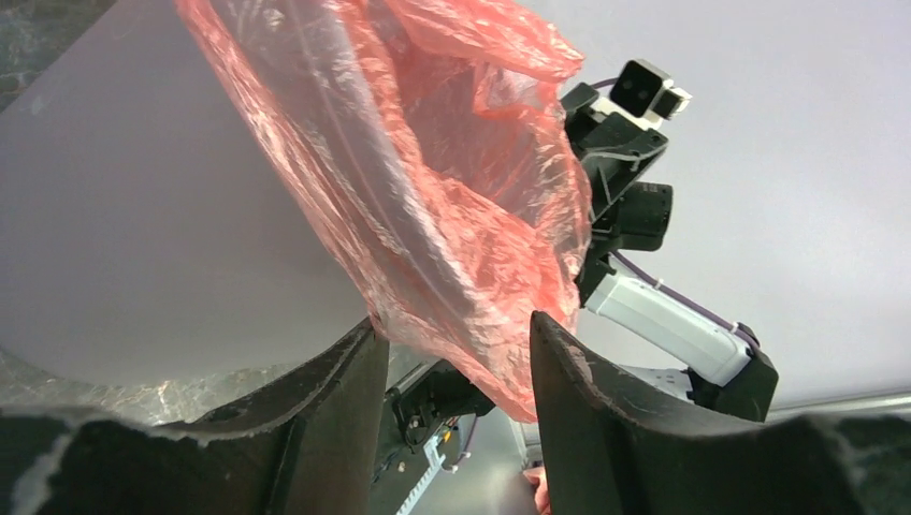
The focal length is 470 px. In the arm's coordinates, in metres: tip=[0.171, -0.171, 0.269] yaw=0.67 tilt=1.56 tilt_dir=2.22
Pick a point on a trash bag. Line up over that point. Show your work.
Trash bag: at (374, 106)
Where the gripper would land: (456, 317)
Offset right in the image ≈ -0.060 m
Offset up in the image ≈ 0.031 m
Image right, in the arm's axes = (cos(yaw), sin(yaw)) = (cos(0.67), sin(0.67)) = (0.784, 0.621)
Image up, in the arm's axes = (-sin(yaw), cos(yaw)) = (-0.621, 0.784)
Move = offset right · image right + offset up · image up = -0.060 · (0.784, 0.621) + 0.031 · (-0.621, 0.784) = (-0.066, -0.013) m
Goal = tip + move = (0.171, -0.171) + (-0.066, -0.013) = (0.105, -0.184) m
Length of the move = √((-0.066)² + (-0.013)²) = 0.067 m
Already lined up (within 0.02 m)? 0.067 ≥ 0.02, so no
